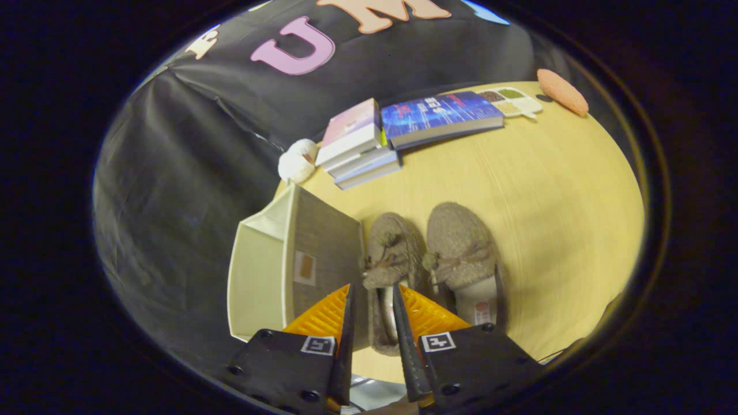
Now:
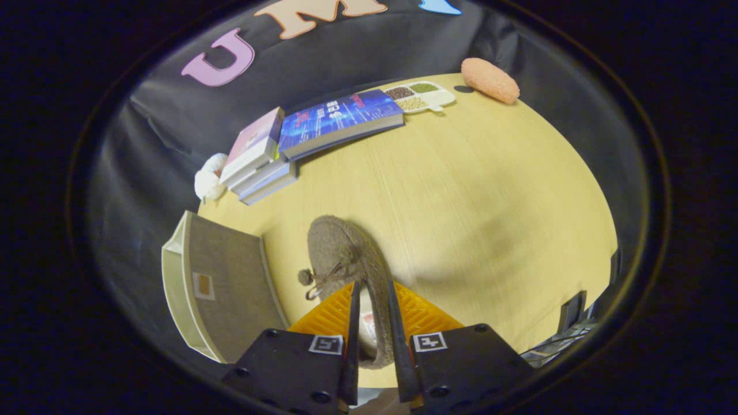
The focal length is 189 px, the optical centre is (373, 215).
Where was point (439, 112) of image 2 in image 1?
[532, 119]
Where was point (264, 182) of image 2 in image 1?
[366, 167]
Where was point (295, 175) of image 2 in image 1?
[399, 164]
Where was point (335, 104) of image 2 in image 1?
[434, 100]
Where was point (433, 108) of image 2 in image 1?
[527, 114]
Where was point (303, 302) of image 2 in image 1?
hidden
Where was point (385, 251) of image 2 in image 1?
[498, 242]
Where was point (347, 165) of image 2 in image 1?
[457, 159]
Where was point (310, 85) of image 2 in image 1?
[397, 81]
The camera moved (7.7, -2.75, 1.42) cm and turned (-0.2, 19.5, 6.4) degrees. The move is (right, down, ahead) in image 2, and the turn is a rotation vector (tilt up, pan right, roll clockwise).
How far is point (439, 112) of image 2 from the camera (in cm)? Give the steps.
Same point in image 1: (532, 119)
Lens distortion: too large to triangulate
Depth by eye ≈ 33.1 cm
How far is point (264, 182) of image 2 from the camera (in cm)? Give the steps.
Same point in image 1: (366, 167)
Lens distortion: too large to triangulate
Depth by eye ≈ 35.7 cm
